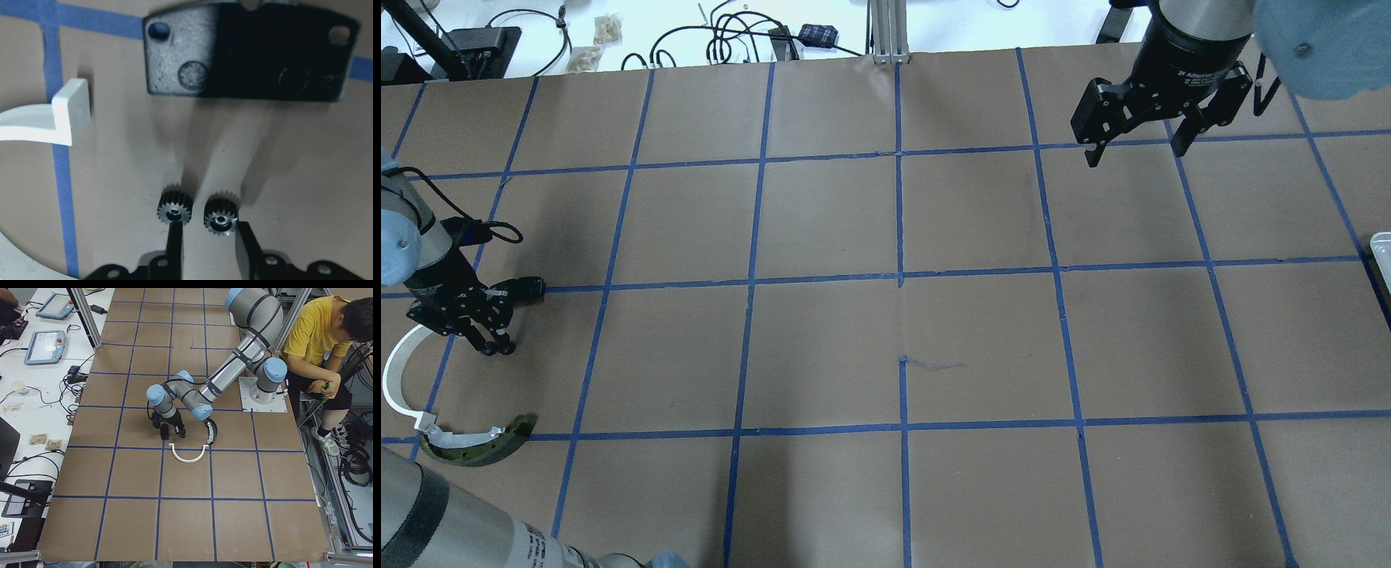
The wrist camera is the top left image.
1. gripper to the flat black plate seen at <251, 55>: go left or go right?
right
